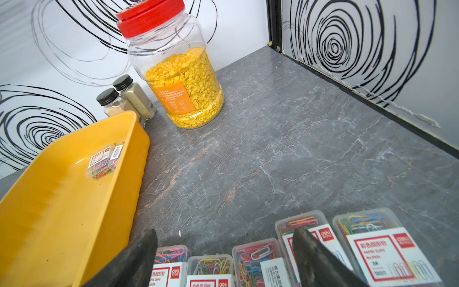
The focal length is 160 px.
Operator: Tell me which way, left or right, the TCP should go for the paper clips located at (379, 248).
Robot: Right.
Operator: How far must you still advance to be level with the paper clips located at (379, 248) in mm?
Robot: Approx. 25 mm.
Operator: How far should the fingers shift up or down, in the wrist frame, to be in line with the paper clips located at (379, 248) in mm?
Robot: Down by 50 mm.
